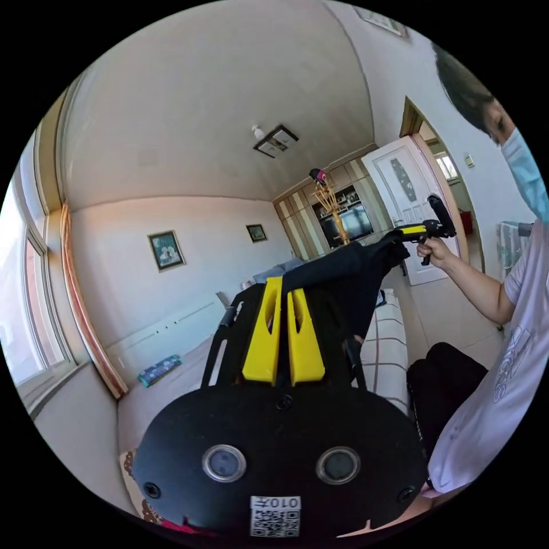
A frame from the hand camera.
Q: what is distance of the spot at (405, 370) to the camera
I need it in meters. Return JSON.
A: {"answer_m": 0.59}
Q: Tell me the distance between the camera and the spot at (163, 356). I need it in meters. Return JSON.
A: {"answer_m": 1.87}
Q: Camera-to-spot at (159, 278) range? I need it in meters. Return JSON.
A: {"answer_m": 2.17}
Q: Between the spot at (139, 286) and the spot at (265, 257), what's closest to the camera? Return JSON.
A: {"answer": "spot at (139, 286)"}
